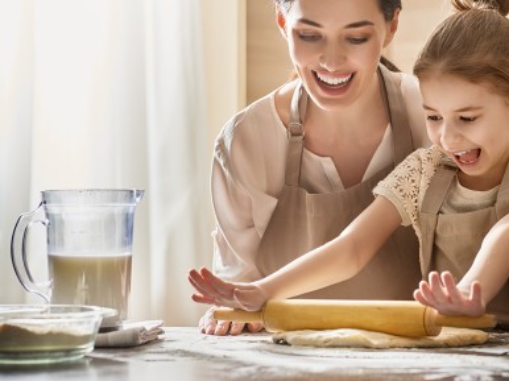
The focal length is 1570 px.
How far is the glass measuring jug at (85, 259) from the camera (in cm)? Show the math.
Opposite edges: (102, 189), (103, 330)
Actual size ≈ 17.3 cm
Size in the image = √((103 - 102)² + (330 - 189)²) = 141 px
Distance from the camera = focal length · actual size / size in the image = 1570 · 17.3 / 141 = 192.6 cm
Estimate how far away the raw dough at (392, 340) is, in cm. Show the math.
Opposite edges: (272, 340), (488, 338)
Actual size ≈ 26.3 cm
Size in the image = √((488 - 272)² + (340 - 338)²) = 216 px
Distance from the camera = focal length · actual size / size in the image = 1570 · 26.3 / 216 = 191.2 cm
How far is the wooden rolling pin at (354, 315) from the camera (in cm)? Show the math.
Opposite edges: (213, 315), (495, 321)
Actual size ≈ 35.0 cm
Size in the image = √((495 - 213)² + (321 - 315)²) = 282 px
Distance from the camera = focal length · actual size / size in the image = 1570 · 35.0 / 282 = 194.9 cm
